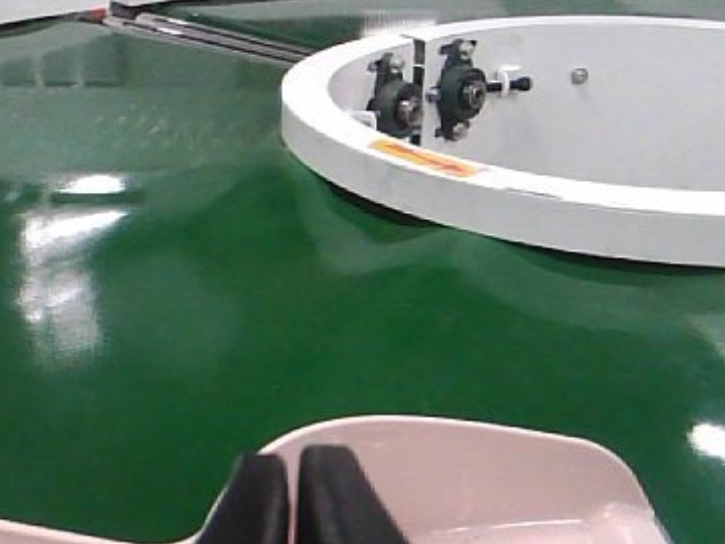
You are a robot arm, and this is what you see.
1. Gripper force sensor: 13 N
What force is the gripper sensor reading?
13 N
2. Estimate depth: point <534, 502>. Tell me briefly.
About 0.364 m from the camera.
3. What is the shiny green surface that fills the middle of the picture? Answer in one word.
Floor
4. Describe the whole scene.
A shiny green surface with bright light reflections fills most of the view. At the upper right is a large white curved structure with dark metal fittings on its inside and an orange sticker on its rim. At the bottom are a pale pink, smooth-edged object and two dark gripper fingers.
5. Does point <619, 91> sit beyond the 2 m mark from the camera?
no
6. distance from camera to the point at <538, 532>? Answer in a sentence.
The point at <538, 532> sits about 0.363 m away.
